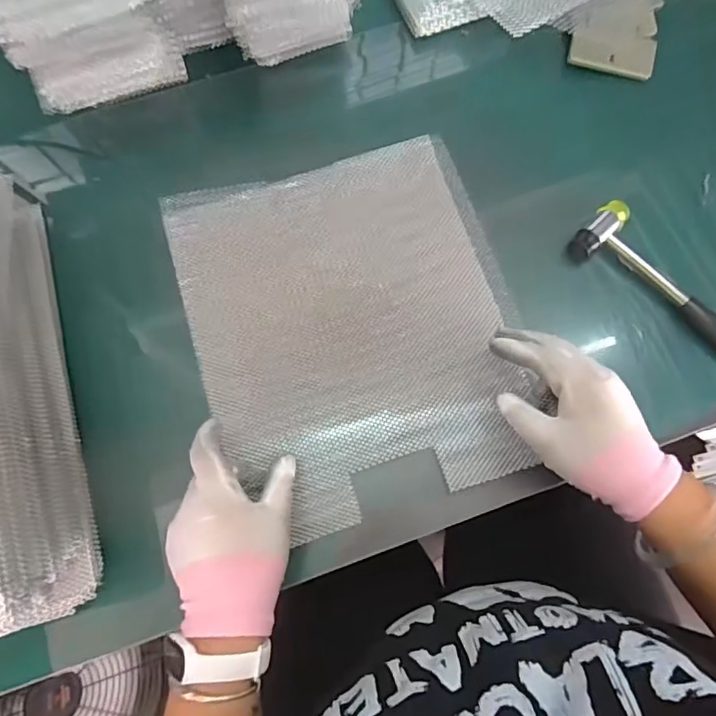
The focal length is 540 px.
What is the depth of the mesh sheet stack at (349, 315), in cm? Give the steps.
Endpoints: (240, 185), (355, 526)
Physical size ≈ 31.5 cm
Size in the image = sqrt((355 - 240)^2 + (526 - 185)^2) = 360 px
Depth = focal length * physical size / size in the image = 540 * 31.5 / 360 = 47.2 cm
